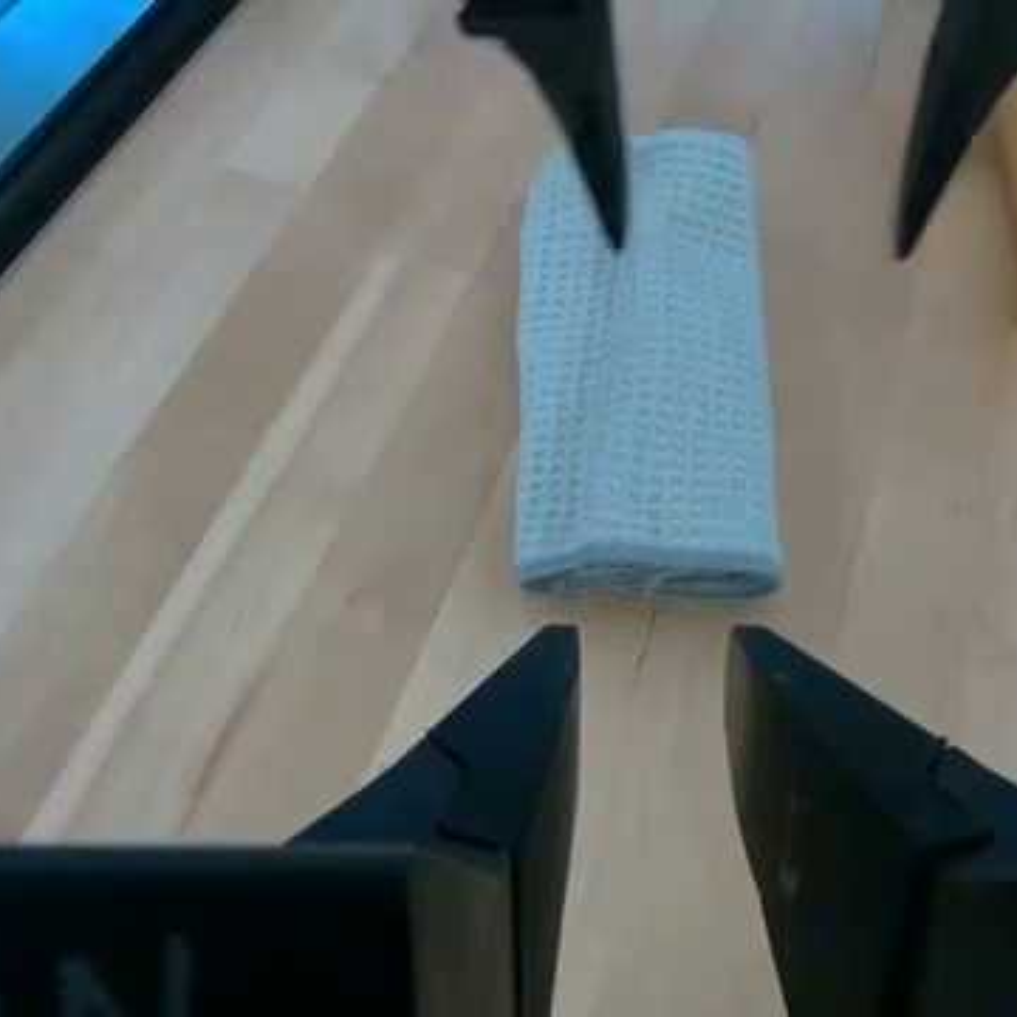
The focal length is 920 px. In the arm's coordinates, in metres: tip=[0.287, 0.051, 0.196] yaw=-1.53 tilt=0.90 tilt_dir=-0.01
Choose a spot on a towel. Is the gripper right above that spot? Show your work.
Towel: pixel (642, 470)
Spot straight below the gripper: (570, 920)
Gap right in the picture ≈ 0.025 m
Gap up in the picture ≈ 0.147 m
Picture right, in the arm's axes = (cos(yaw), sin(yaw)) = (cos(-1.53), sin(-1.53)) = (0.041, -0.999)
Picture up, in the arm's axes = (-sin(yaw), cos(yaw)) = (0.999, 0.041)
Move = gap right · picture right + gap up · picture up = 0.025 · (0.041, -0.999) + 0.147 · (0.999, 0.041) = (0.148, -0.019) m
Goal = tip + move = (0.287, 0.051) + (0.148, -0.019) = (0.435, 0.032) m
Distance to move = √(0.148² + (-0.019)²) = 0.149 m
Lined up (within 0.02 m)? 0.149 ≥ 0.02, so no
